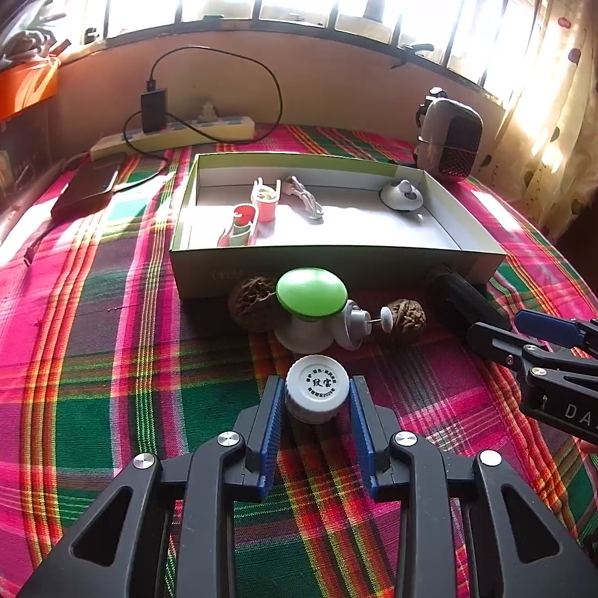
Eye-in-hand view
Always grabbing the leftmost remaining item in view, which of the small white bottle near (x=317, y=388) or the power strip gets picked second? the small white bottle
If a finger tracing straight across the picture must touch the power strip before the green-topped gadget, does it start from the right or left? left
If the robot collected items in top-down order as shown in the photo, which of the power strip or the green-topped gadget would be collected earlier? the power strip
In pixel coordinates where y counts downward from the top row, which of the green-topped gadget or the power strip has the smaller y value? the power strip
